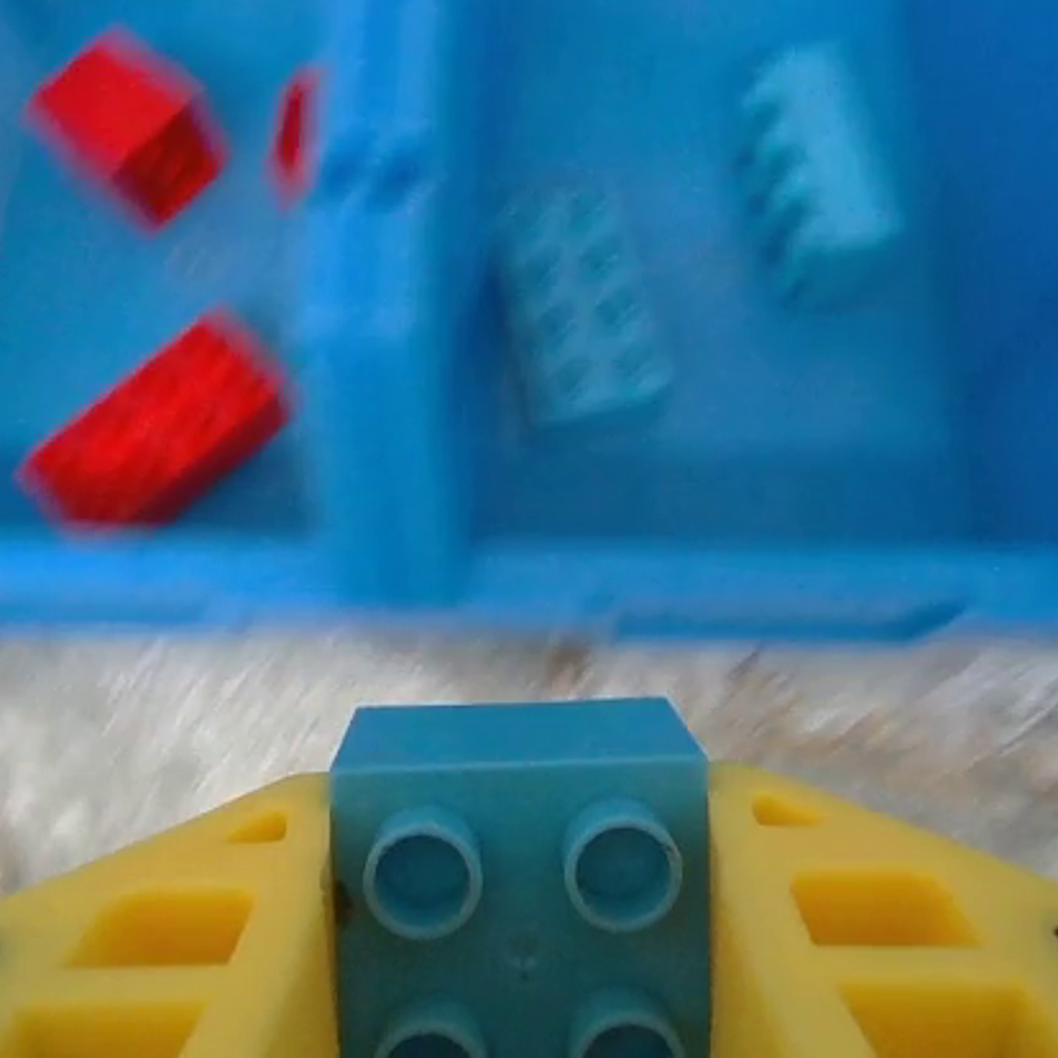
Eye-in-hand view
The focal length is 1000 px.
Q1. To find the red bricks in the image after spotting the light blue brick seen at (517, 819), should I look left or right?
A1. Left

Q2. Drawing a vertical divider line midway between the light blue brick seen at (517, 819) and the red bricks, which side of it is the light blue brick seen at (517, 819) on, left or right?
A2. Right

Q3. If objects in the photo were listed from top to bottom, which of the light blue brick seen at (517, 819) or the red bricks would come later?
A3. The light blue brick

